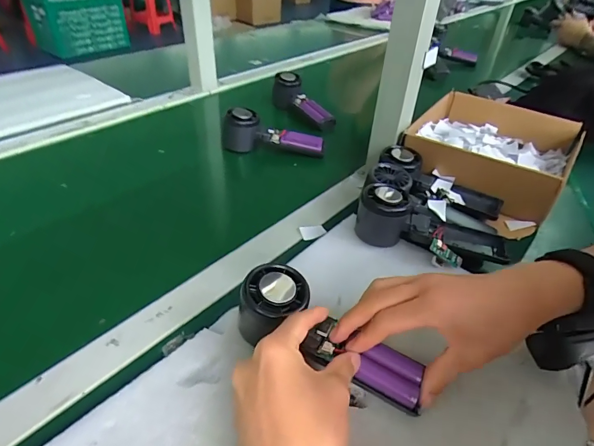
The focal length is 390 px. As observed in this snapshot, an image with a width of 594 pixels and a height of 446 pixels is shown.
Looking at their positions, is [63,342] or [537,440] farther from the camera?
[63,342]

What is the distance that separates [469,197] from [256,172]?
337 mm

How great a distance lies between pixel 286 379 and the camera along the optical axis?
22.6 cm

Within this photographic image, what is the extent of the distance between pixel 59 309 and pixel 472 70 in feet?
3.53

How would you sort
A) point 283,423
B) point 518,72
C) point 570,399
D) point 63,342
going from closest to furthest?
point 283,423, point 570,399, point 63,342, point 518,72

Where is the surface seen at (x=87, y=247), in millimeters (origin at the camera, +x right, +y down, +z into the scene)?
(-265, 31, 488)

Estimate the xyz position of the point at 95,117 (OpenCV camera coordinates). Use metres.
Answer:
(-0.352, -0.184, 0.675)

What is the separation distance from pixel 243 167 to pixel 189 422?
453 mm

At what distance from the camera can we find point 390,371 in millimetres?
301

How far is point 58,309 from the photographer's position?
0.46m

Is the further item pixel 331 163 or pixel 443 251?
pixel 331 163

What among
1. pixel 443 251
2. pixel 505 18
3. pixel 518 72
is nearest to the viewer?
pixel 443 251

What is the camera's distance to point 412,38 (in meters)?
0.57

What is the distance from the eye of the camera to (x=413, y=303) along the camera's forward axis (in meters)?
0.28

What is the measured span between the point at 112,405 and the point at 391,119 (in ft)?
2.50

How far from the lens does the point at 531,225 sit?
48.2 cm

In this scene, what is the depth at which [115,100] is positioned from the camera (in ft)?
2.38

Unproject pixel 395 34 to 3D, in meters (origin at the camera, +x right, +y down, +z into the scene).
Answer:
(0.139, -0.266, 0.544)

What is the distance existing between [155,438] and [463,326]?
0.23 meters

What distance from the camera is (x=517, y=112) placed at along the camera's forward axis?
614 millimetres

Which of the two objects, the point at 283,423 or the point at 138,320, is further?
the point at 138,320

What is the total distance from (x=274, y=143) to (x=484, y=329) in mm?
423

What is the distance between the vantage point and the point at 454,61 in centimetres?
106.9
